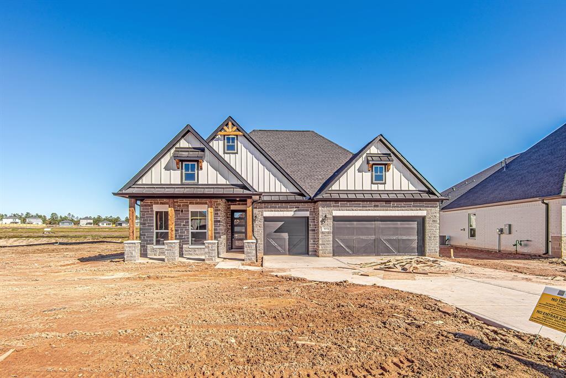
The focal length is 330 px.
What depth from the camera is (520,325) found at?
613 cm

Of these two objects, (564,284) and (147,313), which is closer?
(147,313)

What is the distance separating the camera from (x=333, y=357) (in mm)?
4793

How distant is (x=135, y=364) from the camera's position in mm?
4598

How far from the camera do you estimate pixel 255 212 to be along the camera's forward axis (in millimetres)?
18031

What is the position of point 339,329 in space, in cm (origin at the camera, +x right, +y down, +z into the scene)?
(104, 257, 601)

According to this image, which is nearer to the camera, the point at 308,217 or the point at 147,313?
the point at 147,313

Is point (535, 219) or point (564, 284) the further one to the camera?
point (535, 219)

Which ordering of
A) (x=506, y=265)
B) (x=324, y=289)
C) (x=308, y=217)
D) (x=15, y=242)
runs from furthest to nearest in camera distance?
(x=15, y=242) → (x=308, y=217) → (x=506, y=265) → (x=324, y=289)

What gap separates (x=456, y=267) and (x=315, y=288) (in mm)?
7983

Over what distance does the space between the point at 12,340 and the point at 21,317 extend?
1.54m

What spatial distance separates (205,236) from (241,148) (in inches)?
212

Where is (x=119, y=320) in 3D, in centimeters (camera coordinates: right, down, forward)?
(-329, 264, 660)

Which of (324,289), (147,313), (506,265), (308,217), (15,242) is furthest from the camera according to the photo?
(15,242)

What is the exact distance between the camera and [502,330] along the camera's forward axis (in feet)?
19.4

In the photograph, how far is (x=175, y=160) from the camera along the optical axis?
16.6m

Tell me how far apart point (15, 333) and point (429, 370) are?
6959 millimetres

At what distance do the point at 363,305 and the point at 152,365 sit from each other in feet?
15.7

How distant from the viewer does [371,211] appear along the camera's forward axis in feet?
58.9

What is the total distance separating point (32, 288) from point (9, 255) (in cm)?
1348

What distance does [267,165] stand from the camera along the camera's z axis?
61.3ft

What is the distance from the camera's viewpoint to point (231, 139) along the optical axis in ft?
61.9

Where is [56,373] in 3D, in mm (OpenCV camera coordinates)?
(-3018, 2462, 4367)
